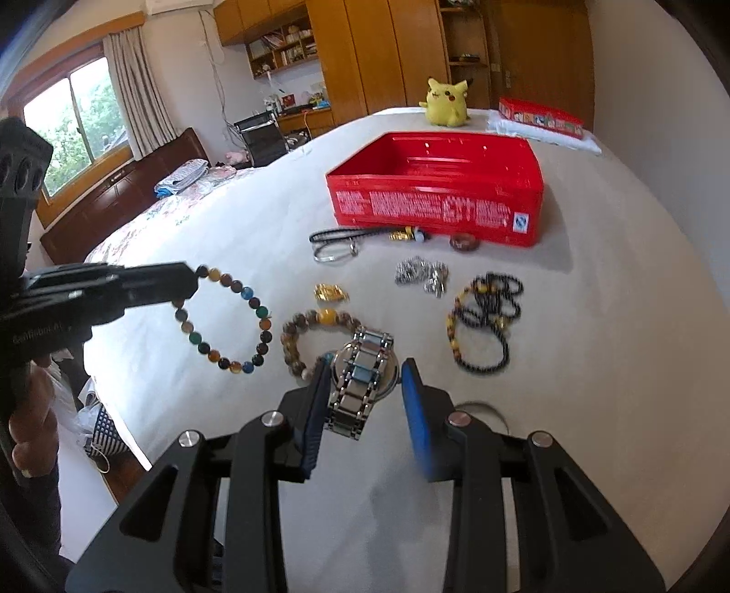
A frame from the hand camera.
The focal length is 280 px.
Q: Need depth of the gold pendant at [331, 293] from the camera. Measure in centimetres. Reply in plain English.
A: The estimated depth of the gold pendant at [331, 293] from the camera is 25.0 cm.
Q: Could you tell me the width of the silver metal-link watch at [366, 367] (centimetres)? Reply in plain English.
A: The silver metal-link watch at [366, 367] is roughly 2.4 cm across.
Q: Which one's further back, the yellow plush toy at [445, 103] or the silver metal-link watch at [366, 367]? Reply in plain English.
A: Comparing the silver metal-link watch at [366, 367] and the yellow plush toy at [445, 103], the more distant object is the yellow plush toy.
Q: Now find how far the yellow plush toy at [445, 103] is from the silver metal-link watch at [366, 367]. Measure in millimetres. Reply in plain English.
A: The actual distance between the silver metal-link watch at [366, 367] and the yellow plush toy at [445, 103] is close to 810 mm.
